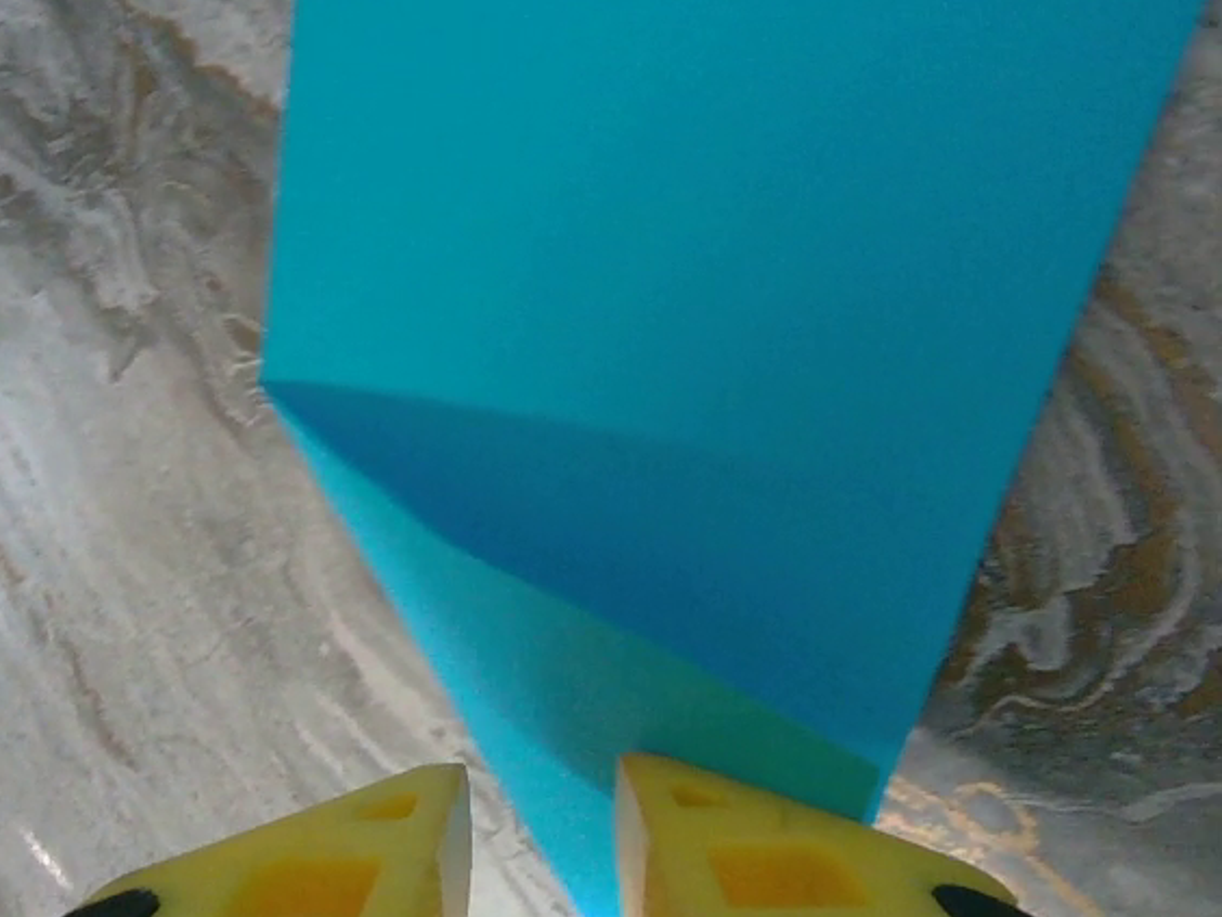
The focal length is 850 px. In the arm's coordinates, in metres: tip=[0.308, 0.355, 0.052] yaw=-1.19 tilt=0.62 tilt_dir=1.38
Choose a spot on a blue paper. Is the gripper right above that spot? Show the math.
Blue paper: pixel (685, 272)
Spot straight below the gripper: (663, 700)
Offset right in the picture: about 0.006 m
Offset up in the picture: about 0.059 m
Picture right, in the arm's axes = (cos(yaw), sin(yaw)) = (cos(-1.19), sin(-1.19)) = (0.372, -0.928)
Picture up, in the arm's axes = (-sin(yaw), cos(yaw)) = (0.928, 0.372)
Move = offset right * picture right + offset up * picture up = 0.006 * (0.372, -0.928) + 0.059 * (0.928, 0.372) = (0.057, 0.016) m
Target = tip + move = (0.308, 0.355) + (0.057, 0.016) = (0.365, 0.371) m
Distance to move = sqrt(0.057^2 + 0.016^2) = 0.059 m
Lined up (within 0.02 m)? 0.059 >= 0.02, so no
